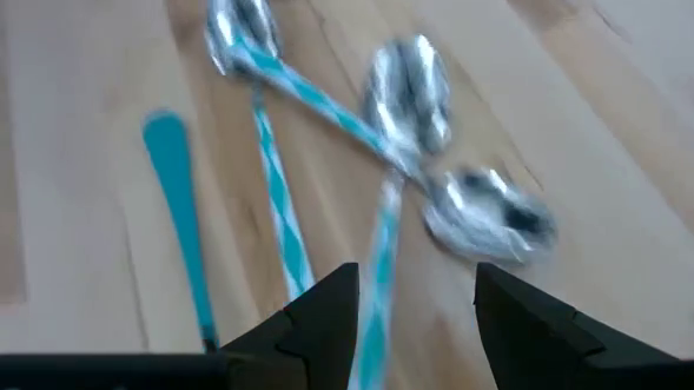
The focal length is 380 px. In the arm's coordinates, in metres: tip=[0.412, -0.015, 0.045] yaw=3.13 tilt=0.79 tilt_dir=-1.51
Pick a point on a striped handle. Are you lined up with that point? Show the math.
Striped handle: pixel (379, 296)
Going straight down, the gripper lands at: (419, 306)
Error right in the picture ≈ -0.016 m
Error up in the picture ≈ 0.003 m
Picture right, in the arm's axes = (cos(yaw), sin(yaw)) = (cos(3.13), sin(3.13)) = (-1.000, 0.012)
Picture up, in the arm's axes = (-sin(yaw), cos(yaw)) = (-0.012, -1.000)
Move = error right · picture right + error up · picture up = -0.016 · (-1.000, 0.012) + 0.003 · (-0.012, -1.000) = (0.016, -0.003) m
New position = tip + move = (0.412, -0.015) + (0.016, -0.003) = (0.428, -0.018) m
Distance to move = √(0.016² + (-0.003)²) = 0.016 m
Lined up (within 0.02 m)? 0.016 < 0.02, so yes
